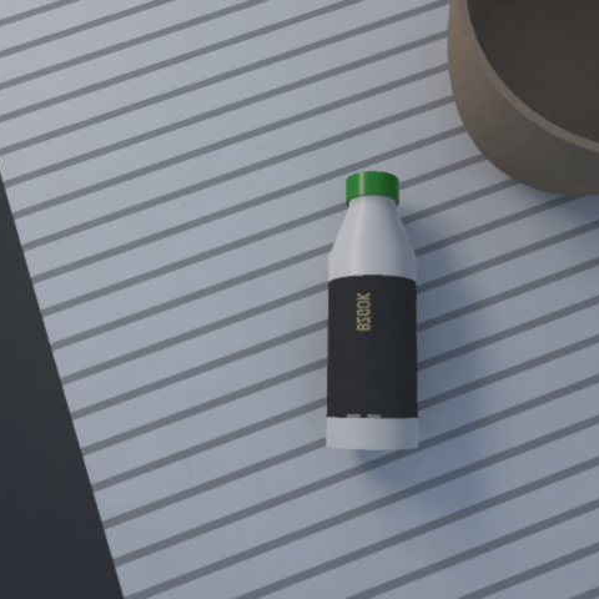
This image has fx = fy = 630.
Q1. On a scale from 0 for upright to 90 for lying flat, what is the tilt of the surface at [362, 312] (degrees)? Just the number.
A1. 75

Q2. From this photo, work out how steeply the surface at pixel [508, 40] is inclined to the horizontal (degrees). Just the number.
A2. 0

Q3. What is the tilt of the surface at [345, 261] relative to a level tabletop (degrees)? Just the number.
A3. 40

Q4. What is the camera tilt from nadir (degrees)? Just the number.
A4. 11

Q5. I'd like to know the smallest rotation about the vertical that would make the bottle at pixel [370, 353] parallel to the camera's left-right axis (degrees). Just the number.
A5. 89

